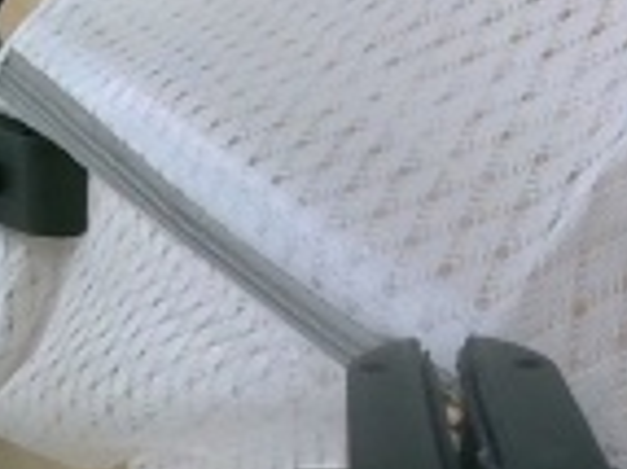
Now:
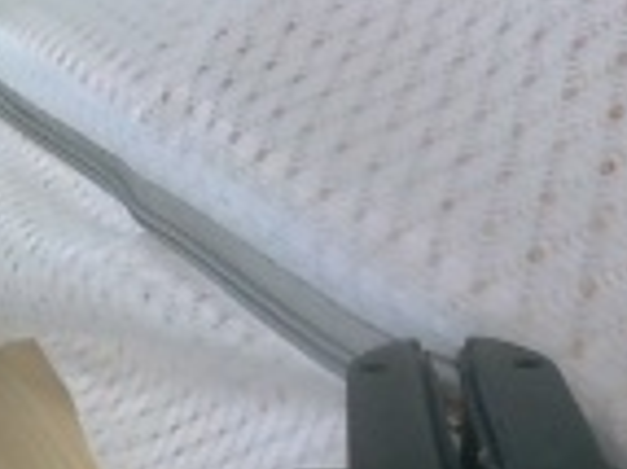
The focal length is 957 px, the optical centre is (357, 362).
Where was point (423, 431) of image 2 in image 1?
on the gripper
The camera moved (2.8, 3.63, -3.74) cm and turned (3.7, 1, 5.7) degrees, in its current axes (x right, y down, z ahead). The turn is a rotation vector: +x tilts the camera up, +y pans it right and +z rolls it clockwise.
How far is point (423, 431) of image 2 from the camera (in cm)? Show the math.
In image 1: it moves with the camera, so can't triangulate
Depth ~ 8.8 cm
